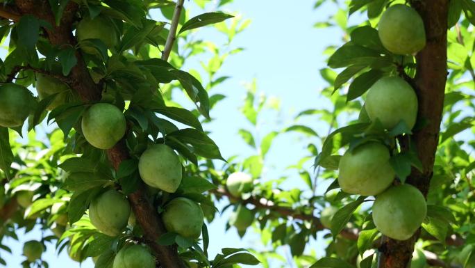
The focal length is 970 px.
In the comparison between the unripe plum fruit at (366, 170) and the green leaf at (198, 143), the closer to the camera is the unripe plum fruit.
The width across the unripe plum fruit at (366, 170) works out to 4.6 centimeters.
